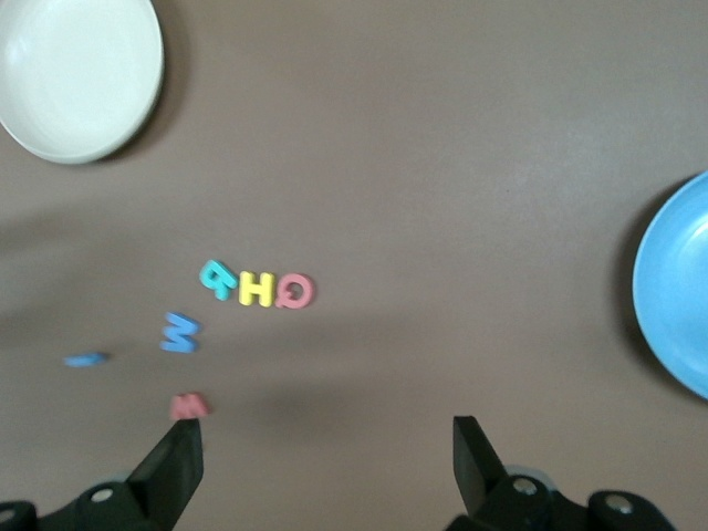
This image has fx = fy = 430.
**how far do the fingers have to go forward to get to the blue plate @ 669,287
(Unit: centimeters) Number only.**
17.8

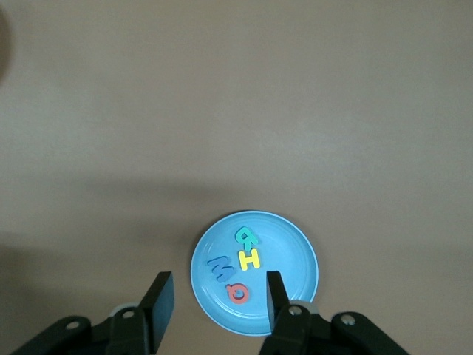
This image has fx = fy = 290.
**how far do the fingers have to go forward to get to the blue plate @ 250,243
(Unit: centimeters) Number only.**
28.5

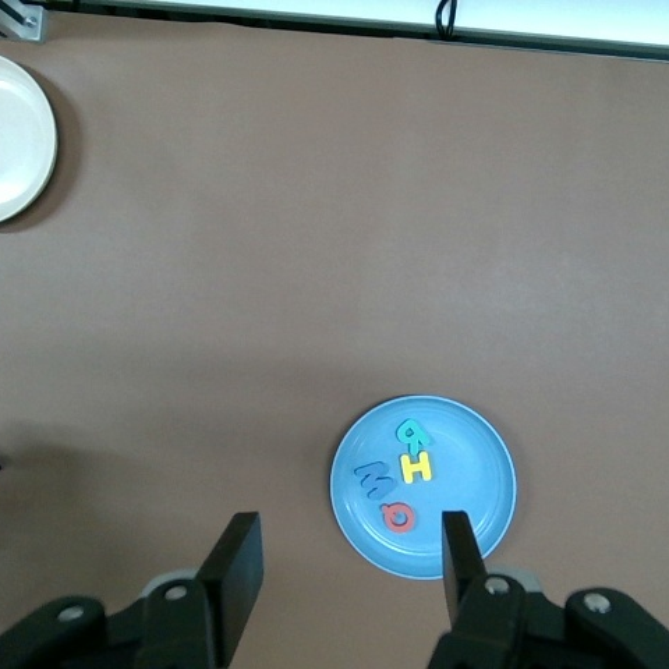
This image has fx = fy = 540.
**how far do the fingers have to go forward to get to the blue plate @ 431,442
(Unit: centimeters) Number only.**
41.5

